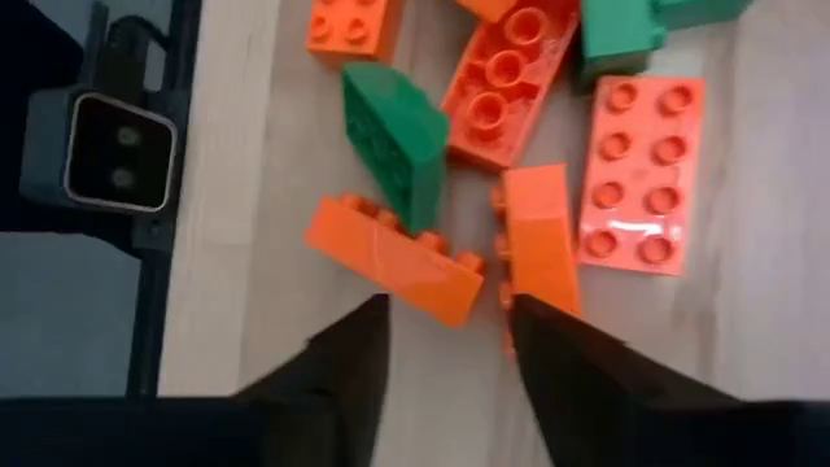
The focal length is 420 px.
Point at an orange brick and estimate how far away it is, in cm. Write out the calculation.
Location: (511, 59)
Endpoints: (463, 56), (546, 92)
Size in pixels = sqrt((546 - 463)^2 + (92 - 56)^2) = 90 px
Actual size ≈ 3.3 cm
Distance = focal length * actual size / size in pixels = 420 * 3.3 / 90 = 15.4 cm
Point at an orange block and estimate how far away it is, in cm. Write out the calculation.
Location: (646, 105)
Endpoints: (628, 268), (653, 76)
Size in pixels = sqrt((653 - 628)^2 + (268 - 76)^2) = 194 px
Actual size ≈ 6.4 cm
Distance = focal length * actual size / size in pixels = 420 * 6.4 / 194 = 13.9 cm
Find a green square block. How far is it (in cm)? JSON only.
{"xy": [396, 125], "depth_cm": 12.5}
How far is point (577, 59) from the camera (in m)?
0.154
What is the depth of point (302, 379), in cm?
6.1
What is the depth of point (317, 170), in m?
0.189
